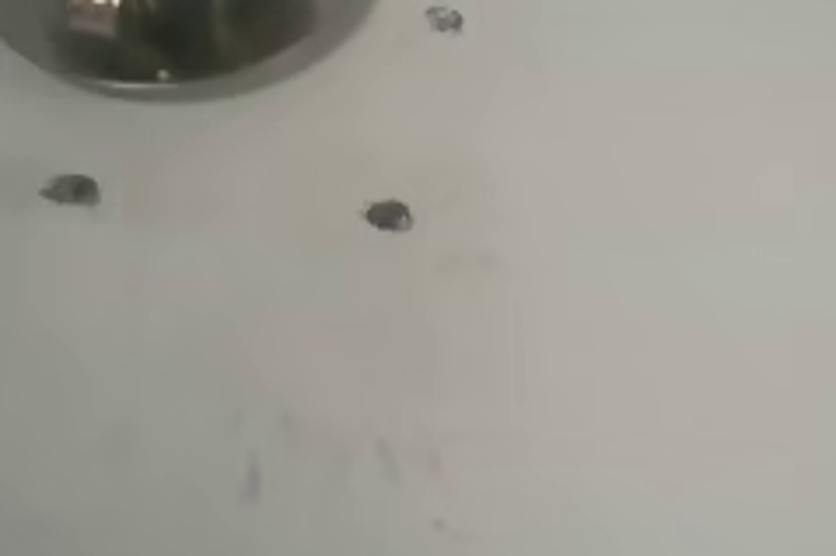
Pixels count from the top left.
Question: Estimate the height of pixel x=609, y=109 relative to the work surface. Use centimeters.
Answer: roughly 0.0 cm

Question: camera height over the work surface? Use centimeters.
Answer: roughly 34.7 cm

